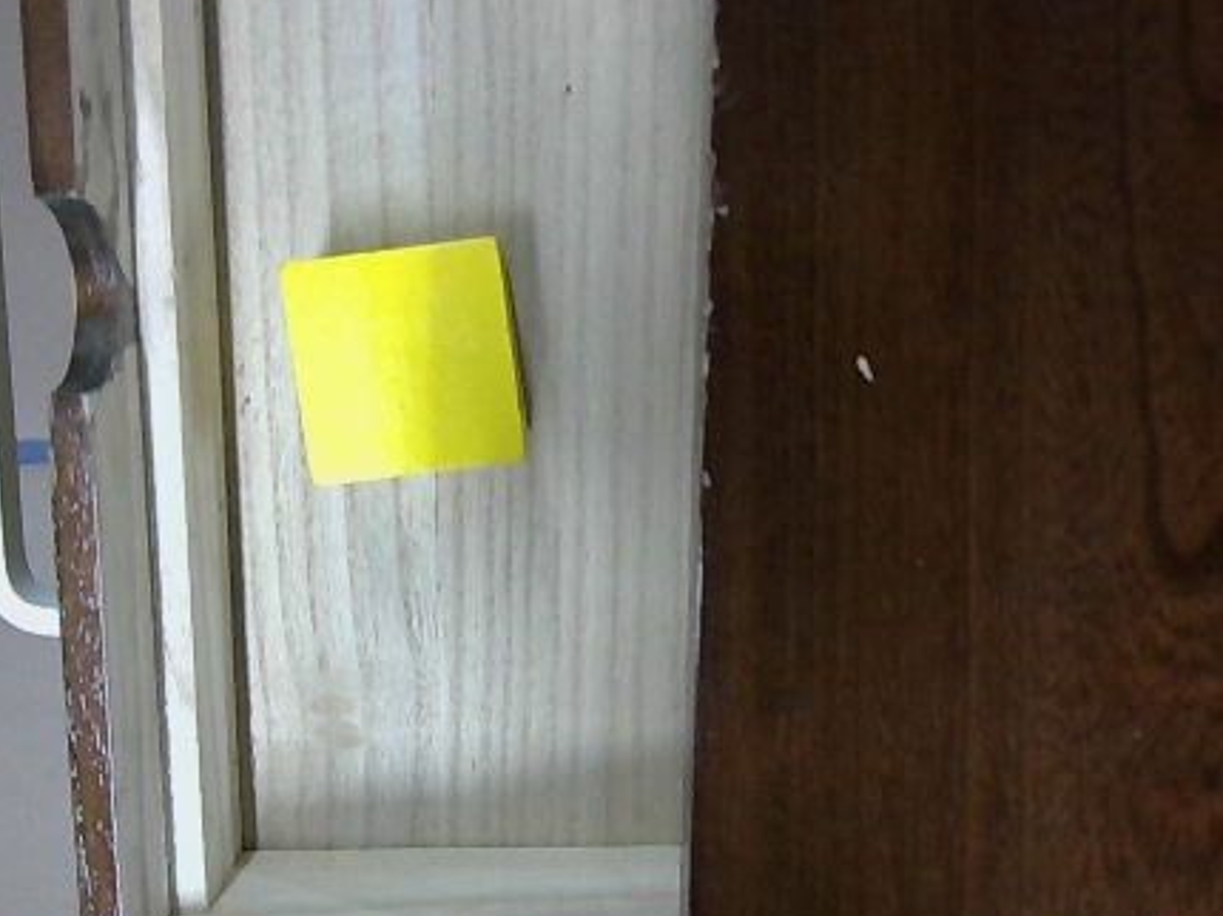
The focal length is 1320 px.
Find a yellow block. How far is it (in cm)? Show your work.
Position in the image: (399, 331)
Endpoints: (296, 376), (513, 347)
Size in the image = √((513 − 296)² + (376 − 347)²) = 219 px
True size ≈ 4.9 cm
Depth = focal length × true size / size in the image = 1320 × 4.9 / 219 = 29.5 cm
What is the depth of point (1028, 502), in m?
0.265
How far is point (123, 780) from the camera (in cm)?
29.5
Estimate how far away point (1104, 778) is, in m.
0.275
